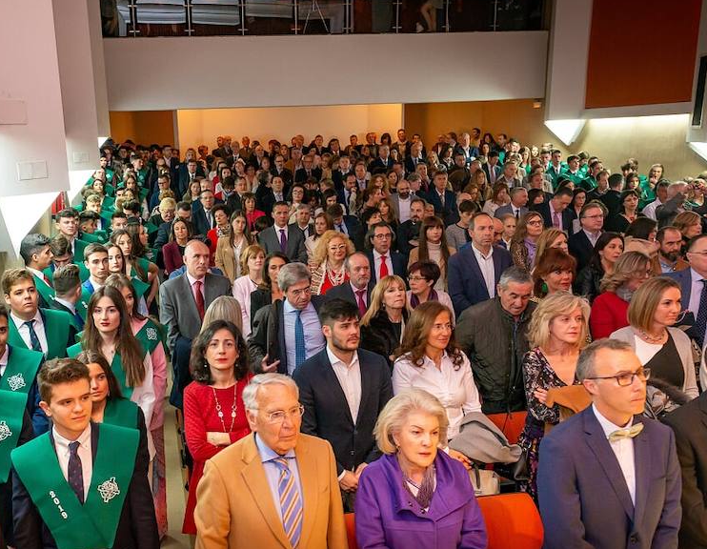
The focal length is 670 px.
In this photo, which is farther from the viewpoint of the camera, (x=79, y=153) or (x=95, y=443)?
(x=79, y=153)

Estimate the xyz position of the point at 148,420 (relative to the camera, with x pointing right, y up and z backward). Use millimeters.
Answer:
(-1207, -859, -3917)

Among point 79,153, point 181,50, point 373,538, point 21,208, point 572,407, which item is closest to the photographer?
point 373,538

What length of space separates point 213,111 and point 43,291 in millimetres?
18111

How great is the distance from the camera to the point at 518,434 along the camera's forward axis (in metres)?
3.96

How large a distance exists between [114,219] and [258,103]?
6862 mm

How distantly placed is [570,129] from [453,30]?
12.1 ft

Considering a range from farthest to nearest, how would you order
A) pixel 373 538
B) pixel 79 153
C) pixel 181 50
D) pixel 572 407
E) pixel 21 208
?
pixel 181 50
pixel 79 153
pixel 21 208
pixel 572 407
pixel 373 538

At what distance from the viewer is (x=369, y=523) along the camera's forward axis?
8.68 feet

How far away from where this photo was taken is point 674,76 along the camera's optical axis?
12.7m

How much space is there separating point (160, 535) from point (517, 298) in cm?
267

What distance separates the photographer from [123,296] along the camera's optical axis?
4.04m

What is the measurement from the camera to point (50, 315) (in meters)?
4.32

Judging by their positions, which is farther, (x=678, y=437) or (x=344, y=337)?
(x=344, y=337)

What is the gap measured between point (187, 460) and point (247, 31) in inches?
412

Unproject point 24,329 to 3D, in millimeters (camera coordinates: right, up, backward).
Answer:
(-2082, -347, -4176)

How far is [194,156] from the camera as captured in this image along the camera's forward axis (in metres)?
13.8

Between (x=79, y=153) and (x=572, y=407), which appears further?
(x=79, y=153)

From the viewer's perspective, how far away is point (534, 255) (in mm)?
6460

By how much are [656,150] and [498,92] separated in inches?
129

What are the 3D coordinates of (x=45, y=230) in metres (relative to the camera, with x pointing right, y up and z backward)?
(-3.78, 0.54, -8.08)

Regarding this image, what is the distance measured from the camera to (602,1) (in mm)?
13789

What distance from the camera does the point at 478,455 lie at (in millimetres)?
3412
